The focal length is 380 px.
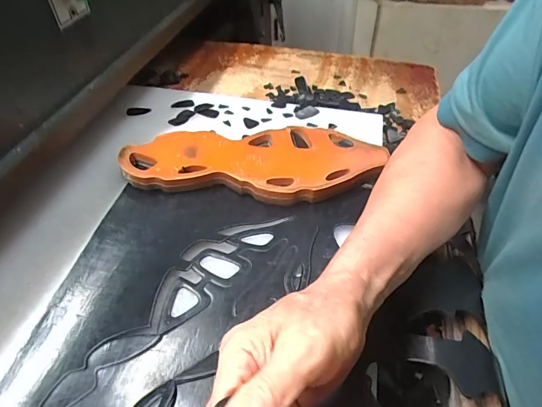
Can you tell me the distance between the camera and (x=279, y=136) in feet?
1.618

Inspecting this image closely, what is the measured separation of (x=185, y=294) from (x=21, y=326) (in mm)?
144

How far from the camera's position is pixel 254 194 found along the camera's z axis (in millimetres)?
447

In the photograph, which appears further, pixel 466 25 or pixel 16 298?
pixel 466 25

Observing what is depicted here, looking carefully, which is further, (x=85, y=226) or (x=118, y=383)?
(x=85, y=226)

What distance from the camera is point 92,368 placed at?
31.0cm

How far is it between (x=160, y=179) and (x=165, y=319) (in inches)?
6.79

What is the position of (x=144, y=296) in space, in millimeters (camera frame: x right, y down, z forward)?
(-117, 86, 352)

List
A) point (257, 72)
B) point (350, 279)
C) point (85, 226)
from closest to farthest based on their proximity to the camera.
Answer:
point (350, 279) → point (85, 226) → point (257, 72)

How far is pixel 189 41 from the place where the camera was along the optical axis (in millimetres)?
755

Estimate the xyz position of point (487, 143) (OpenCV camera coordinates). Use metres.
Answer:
(0.178, -0.050, 0.312)

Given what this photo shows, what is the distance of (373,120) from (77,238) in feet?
1.434

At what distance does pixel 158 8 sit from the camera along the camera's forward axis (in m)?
0.958

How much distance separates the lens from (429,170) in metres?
0.321

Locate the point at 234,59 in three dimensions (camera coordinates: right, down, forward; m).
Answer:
(-0.074, -0.290, 0.765)

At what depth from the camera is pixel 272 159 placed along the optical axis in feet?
1.523

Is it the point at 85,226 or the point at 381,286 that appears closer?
the point at 381,286

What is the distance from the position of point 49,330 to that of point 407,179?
33.3 cm

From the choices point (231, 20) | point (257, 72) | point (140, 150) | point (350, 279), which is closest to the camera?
point (350, 279)

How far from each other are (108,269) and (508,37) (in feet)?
1.328

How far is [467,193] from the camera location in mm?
334

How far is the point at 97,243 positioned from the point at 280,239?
0.193 m

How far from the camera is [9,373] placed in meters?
0.303
